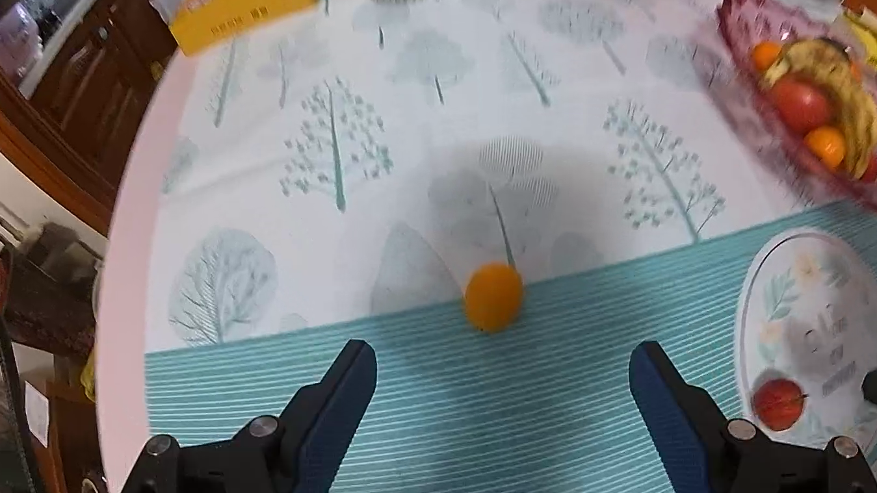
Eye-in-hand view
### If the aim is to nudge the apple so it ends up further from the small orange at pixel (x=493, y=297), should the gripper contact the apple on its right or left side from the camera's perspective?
left

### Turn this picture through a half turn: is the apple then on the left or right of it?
left

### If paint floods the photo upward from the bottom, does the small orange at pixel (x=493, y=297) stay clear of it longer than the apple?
yes

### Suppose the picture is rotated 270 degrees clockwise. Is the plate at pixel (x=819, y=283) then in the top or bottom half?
top

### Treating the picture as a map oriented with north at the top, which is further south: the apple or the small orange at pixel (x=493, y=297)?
the apple

